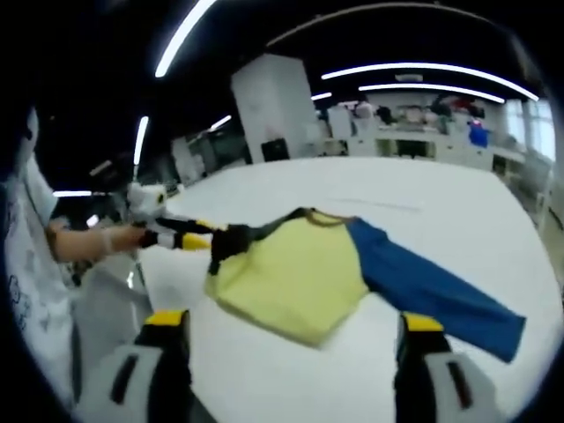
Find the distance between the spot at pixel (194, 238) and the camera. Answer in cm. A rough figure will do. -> ~31 centimeters
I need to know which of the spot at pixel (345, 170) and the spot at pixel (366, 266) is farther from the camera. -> the spot at pixel (345, 170)
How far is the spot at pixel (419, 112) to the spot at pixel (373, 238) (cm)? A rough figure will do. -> ~615 centimeters
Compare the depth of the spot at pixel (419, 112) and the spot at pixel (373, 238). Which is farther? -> the spot at pixel (419, 112)
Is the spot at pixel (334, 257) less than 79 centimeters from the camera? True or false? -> true
